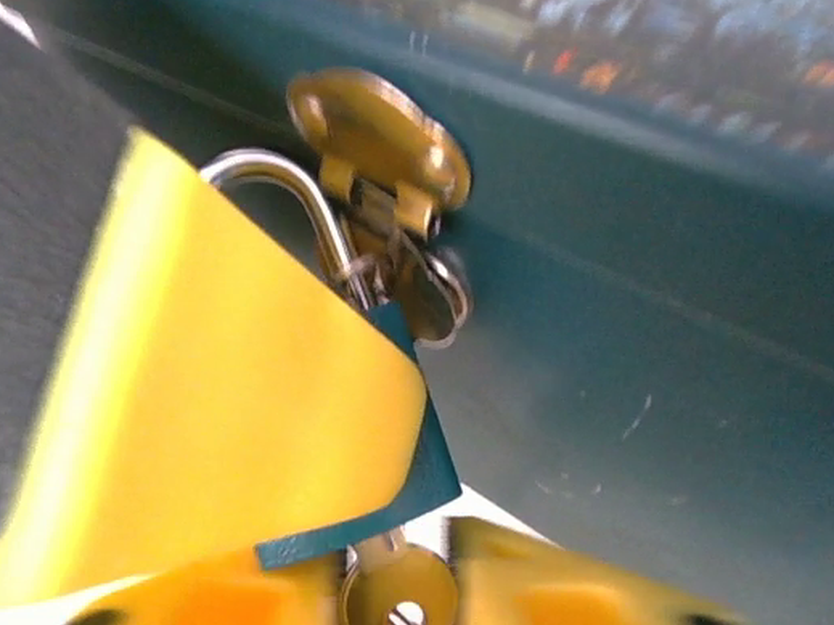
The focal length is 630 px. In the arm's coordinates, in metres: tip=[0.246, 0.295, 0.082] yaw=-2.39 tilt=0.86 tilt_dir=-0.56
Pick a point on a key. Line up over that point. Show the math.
Key: pixel (397, 593)
Where the gripper would land: (399, 546)
Gap right in the picture: about 0.004 m
Gap up in the picture: about -0.006 m
Picture right, in the arm's axes = (cos(yaw), sin(yaw)) = (cos(-2.39), sin(-2.39)) = (-0.731, -0.683)
Picture up, in the arm's axes = (-sin(yaw), cos(yaw)) = (0.683, -0.731)
Move = gap right * picture right + gap up * picture up = 0.004 * (-0.731, -0.683) + (-0.006) * (0.683, -0.731) = (-0.007, 0.002) m
Target = tip + move = (0.246, 0.295) + (-0.007, 0.002) = (0.239, 0.297) m
Length of the move = sqrt((-0.007)^2 + 0.002^2) = 0.007 m
Already lined up (within 0.02 m)? 0.007 < 0.02, so yes
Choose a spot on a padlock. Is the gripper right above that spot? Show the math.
Padlock: pixel (425, 481)
Where the gripper would land: (399, 546)
Gap right in the picture: about 0.010 m
Gap up in the picture: about 0.007 m
Picture right, in the arm's axes = (cos(yaw), sin(yaw)) = (cos(-2.39), sin(-2.39)) = (-0.731, -0.683)
Picture up, in the arm's axes = (-sin(yaw), cos(yaw)) = (0.683, -0.731)
Move = gap right * picture right + gap up * picture up = 0.010 * (-0.731, -0.683) + 0.007 * (0.683, -0.731) = (-0.003, -0.012) m
Target = tip + move = (0.246, 0.295) + (-0.003, -0.012) = (0.243, 0.283) m
Length of the move = sqrt((-0.003)^2 + (-0.012)^2) = 0.012 m
Lined up (within 0.02 m)? 0.012 < 0.02, so yes
